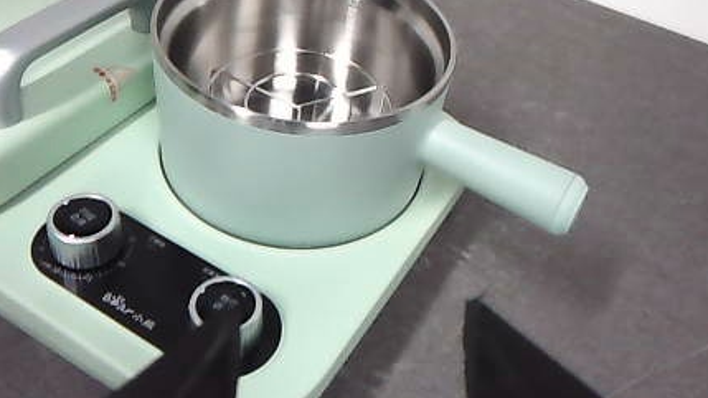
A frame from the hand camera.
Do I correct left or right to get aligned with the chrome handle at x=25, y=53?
left
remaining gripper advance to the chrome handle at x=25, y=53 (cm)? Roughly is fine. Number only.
26
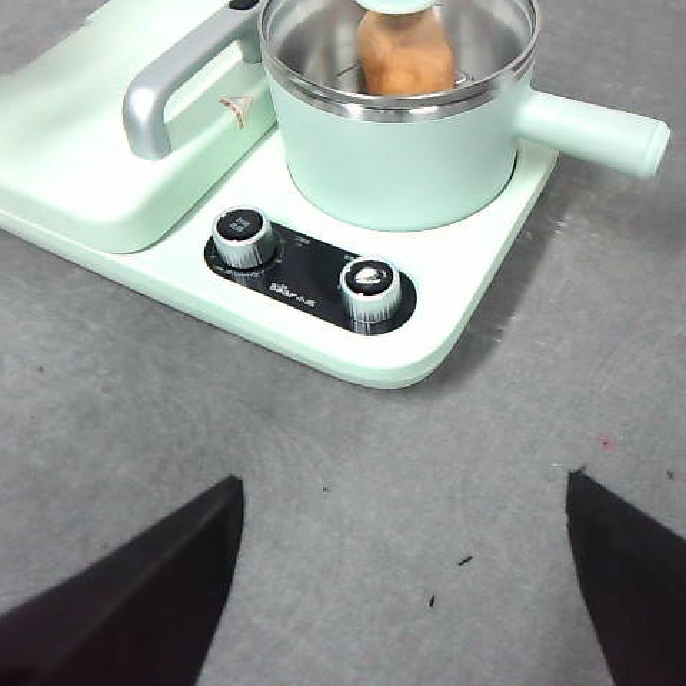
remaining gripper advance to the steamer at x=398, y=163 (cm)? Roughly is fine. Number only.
26
